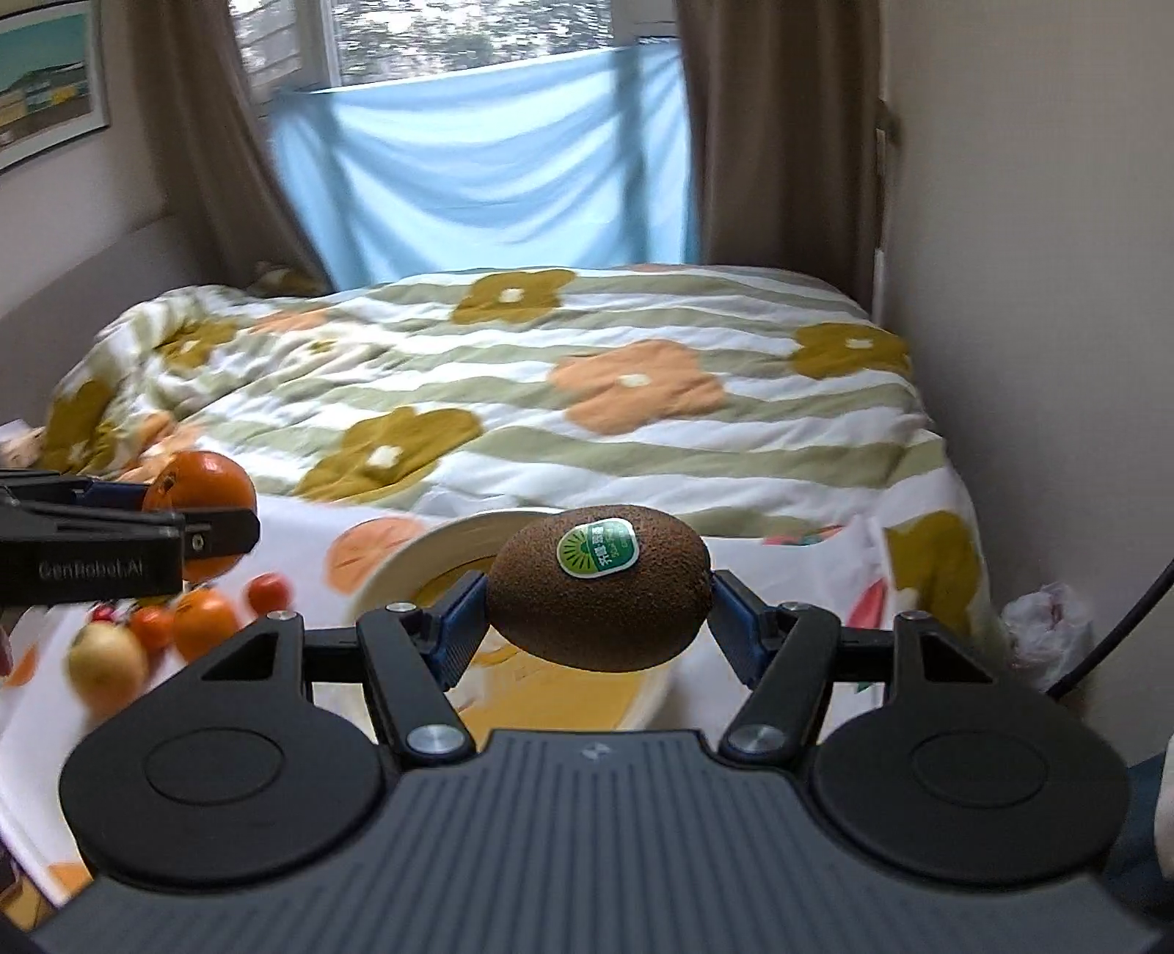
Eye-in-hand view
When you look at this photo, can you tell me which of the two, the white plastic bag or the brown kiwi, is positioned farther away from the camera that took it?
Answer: the white plastic bag
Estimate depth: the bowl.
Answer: 0.291 metres
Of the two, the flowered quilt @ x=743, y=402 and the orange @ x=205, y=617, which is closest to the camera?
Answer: the orange
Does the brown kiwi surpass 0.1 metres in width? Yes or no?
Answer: no
